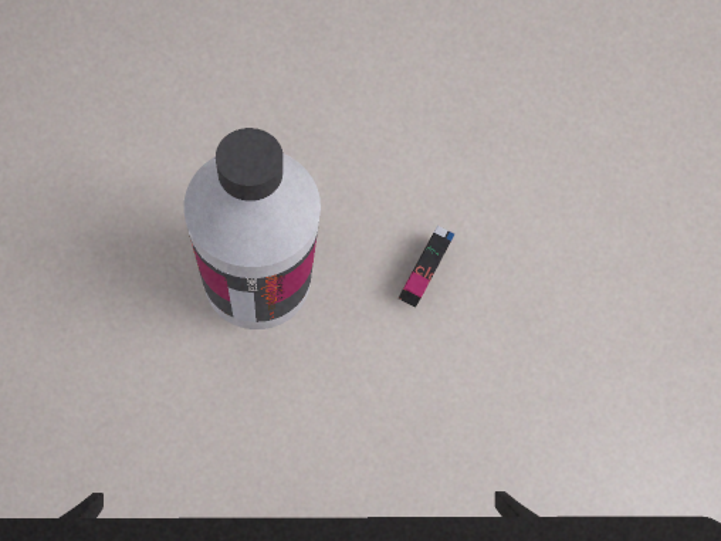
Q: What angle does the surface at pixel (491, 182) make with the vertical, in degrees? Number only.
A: 90
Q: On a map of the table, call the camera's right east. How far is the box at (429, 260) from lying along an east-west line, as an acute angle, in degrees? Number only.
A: 63
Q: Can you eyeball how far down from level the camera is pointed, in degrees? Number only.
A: 65
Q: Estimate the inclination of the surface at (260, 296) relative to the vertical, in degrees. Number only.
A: 0
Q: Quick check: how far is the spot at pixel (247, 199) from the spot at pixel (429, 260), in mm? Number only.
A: 156
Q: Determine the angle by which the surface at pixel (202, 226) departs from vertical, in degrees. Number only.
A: 38
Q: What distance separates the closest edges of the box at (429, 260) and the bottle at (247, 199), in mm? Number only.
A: 58
